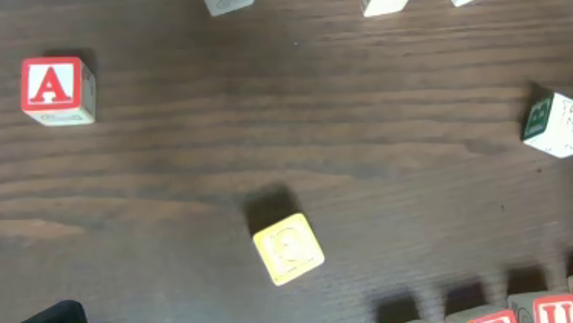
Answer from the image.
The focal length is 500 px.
Input: How far into the scene is the point at x=234, y=193, counting from the camera? Give it in cm. Tell me briefly.
Output: Estimated at 30.5 cm.
Input: Along the viewing direction, how far away is the point at x=524, y=162? Give it in cm. Tell me briefly.
Output: Looks like 32.5 cm.
Input: How far does the camera sit from the point at x=363, y=86? Give it in cm. Tell me briefly.
Output: I'd estimate 32.5 cm.
Input: Now determine: the point at x=354, y=262 or the point at x=572, y=11, which is farther from the camera? Tell me briefly.
Output: The point at x=572, y=11 lies farther out.
